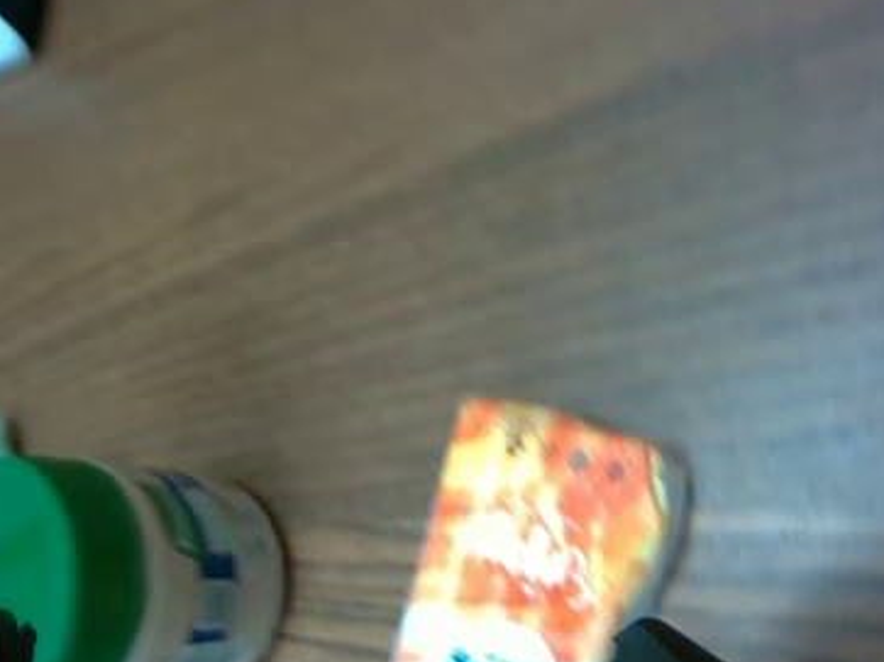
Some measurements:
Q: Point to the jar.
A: (96, 589)
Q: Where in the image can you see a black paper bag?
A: Can't see any black paper bag.
